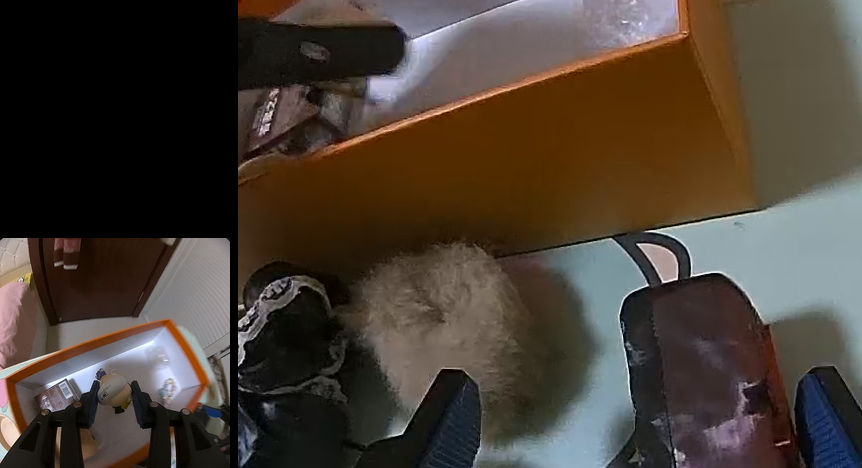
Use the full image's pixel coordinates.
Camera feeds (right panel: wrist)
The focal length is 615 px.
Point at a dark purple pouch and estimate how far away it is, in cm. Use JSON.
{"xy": [713, 433], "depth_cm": 10.7}
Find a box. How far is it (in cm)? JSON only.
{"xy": [489, 163], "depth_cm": 14.8}
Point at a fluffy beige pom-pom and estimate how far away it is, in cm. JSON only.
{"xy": [458, 323], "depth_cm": 15.1}
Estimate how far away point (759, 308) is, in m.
0.155
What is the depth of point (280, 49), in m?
0.144
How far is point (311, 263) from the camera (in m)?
0.190
